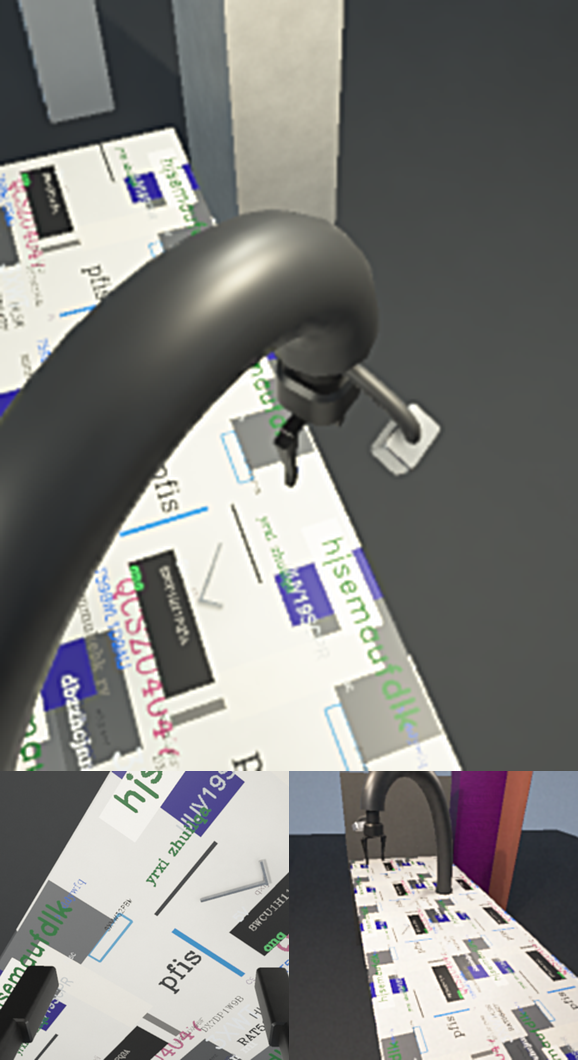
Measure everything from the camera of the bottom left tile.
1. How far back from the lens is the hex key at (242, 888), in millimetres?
The camera is 384 mm from the hex key at (242, 888).
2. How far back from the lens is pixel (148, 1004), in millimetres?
The camera is 491 mm from pixel (148, 1004).
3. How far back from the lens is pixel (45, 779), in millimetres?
The camera is 1027 mm from pixel (45, 779).
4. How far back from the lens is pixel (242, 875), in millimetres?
The camera is 381 mm from pixel (242, 875).
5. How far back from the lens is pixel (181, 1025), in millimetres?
The camera is 503 mm from pixel (181, 1025).
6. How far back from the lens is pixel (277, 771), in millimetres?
The camera is 326 mm from pixel (277, 771).
